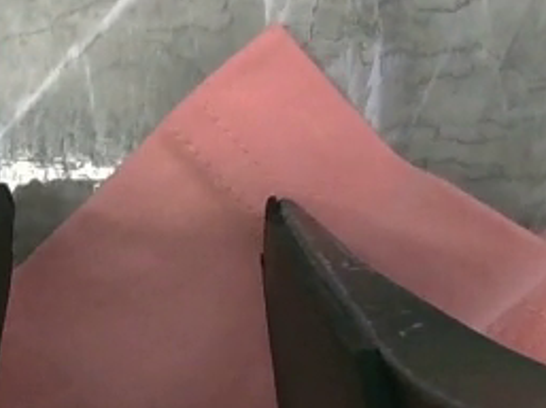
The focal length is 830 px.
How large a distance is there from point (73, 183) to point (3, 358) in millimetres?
35

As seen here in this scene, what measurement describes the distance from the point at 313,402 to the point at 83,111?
7.7 centimetres

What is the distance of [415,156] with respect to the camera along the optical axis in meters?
0.159

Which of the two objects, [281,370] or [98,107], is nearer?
[281,370]

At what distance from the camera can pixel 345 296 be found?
0.328ft

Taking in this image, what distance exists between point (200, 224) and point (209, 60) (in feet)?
0.101

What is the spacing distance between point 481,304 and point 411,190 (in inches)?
0.95

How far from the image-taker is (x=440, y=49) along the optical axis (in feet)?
0.521

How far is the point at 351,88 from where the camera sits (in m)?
0.158

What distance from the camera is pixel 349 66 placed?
15.8 cm

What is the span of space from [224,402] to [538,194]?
70 mm

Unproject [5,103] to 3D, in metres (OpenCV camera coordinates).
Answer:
(-0.051, -0.019, 0.153)

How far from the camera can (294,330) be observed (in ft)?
0.388

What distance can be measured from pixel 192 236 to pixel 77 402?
38 mm

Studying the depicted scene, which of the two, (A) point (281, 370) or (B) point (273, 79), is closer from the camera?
(A) point (281, 370)

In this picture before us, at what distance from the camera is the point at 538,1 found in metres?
0.160

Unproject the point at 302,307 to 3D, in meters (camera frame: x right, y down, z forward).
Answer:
(0.003, 0.013, 0.109)

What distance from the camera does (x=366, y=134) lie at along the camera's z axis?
0.157 meters

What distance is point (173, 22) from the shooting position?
154mm

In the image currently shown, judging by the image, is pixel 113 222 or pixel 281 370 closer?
pixel 281 370

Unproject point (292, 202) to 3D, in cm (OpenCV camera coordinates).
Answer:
(0.3, 0.0, 14.2)
